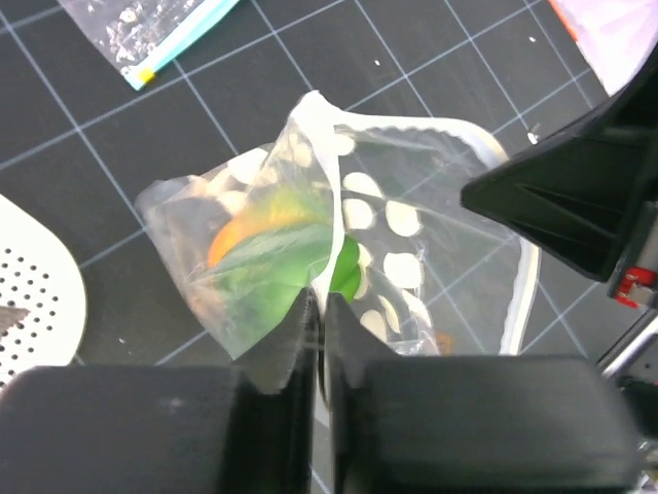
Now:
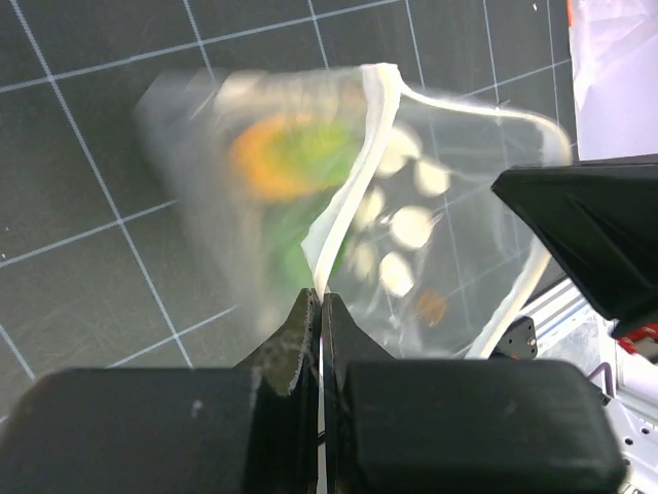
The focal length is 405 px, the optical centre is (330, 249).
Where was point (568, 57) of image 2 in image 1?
[587, 67]
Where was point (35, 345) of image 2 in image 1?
hidden
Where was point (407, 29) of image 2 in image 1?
[416, 100]
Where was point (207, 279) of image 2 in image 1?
hidden
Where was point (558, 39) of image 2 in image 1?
[570, 56]
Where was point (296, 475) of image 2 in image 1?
on the gripper
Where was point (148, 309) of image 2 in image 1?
hidden
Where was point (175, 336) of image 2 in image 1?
hidden
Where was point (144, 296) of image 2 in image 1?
hidden
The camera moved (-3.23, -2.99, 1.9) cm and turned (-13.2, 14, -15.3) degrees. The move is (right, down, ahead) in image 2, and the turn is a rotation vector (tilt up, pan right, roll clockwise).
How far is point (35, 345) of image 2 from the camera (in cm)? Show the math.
Match in image 1: hidden, so can't triangulate
Depth ≈ 30.3 cm
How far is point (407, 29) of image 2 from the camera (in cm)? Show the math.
Match in image 1: (416, 100)
Lens distortion: small
Corrected for the turn = (416, 100) rotated by (13.2, -14, 15.3) degrees = (372, 9)
Parallax in x = 372 − 407 = -35 px
Pixels from centre = 372 − 330 = 42 px
Depth = (focal length × move right − pixels from centre × move ahead) ÷ parallax = (405 × (-3.23) − 42 × 1.9) ÷ (-35) = (-1308.15 − 79.8) ÷ (-35) = -1387.95 ÷ (-35) = 39.7 cm
